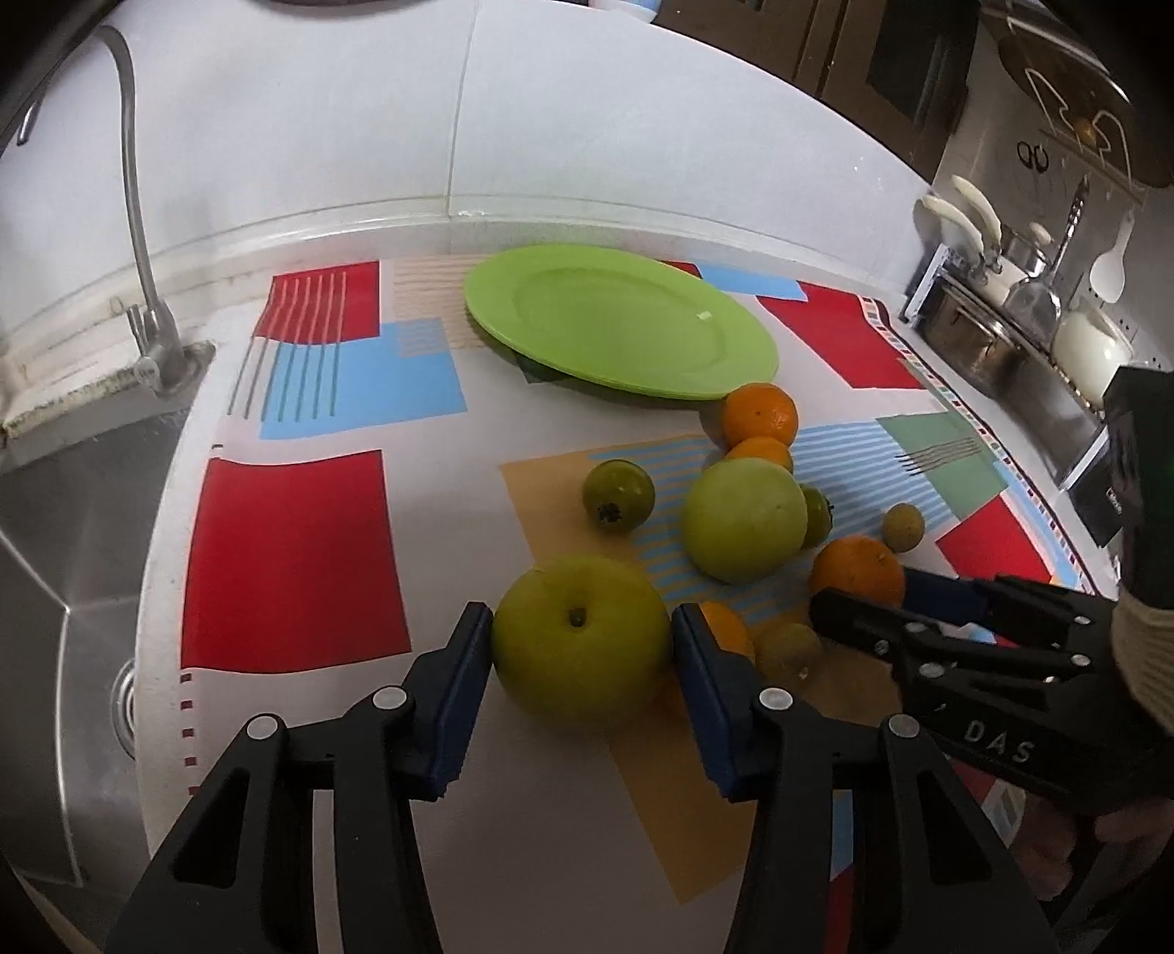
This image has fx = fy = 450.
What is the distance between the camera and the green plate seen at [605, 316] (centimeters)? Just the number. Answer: 29.6
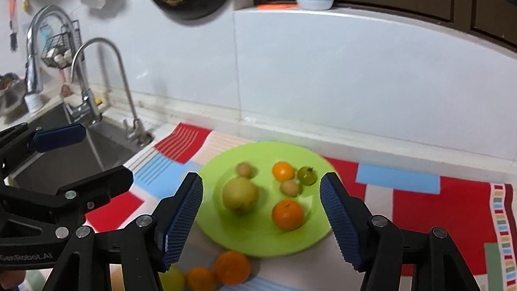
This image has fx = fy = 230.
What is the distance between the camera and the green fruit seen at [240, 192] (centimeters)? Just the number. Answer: 27.5
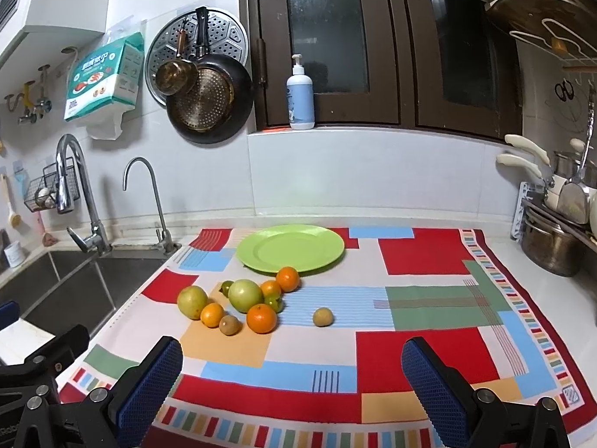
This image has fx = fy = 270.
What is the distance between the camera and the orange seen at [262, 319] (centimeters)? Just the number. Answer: 34.7
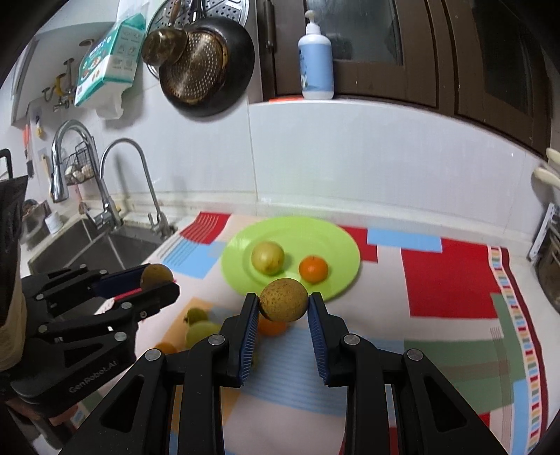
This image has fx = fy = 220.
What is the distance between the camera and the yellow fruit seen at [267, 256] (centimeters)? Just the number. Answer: 30.2
